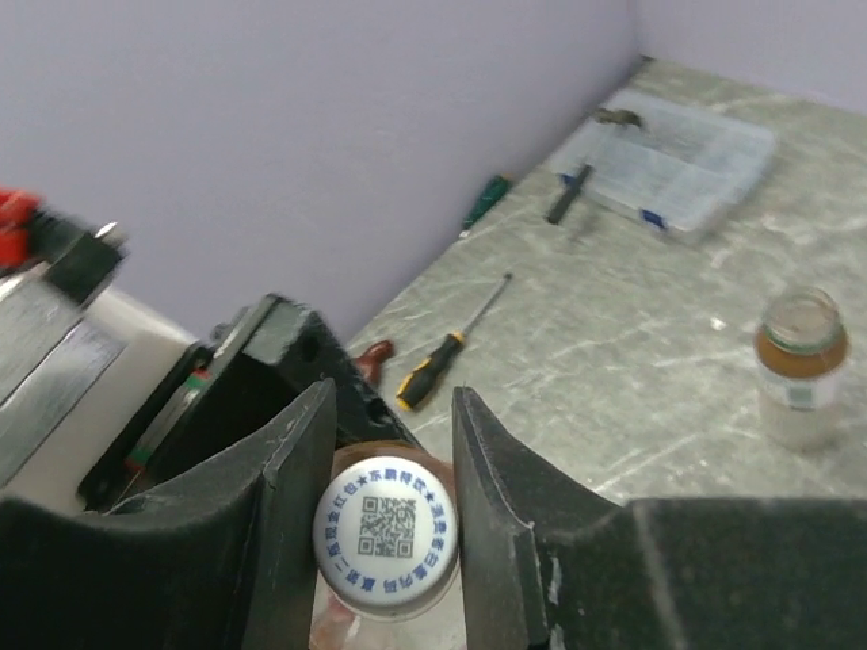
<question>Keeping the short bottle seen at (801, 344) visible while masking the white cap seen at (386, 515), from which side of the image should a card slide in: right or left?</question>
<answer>left</answer>
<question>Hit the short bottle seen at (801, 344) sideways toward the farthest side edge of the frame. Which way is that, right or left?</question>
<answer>left</answer>
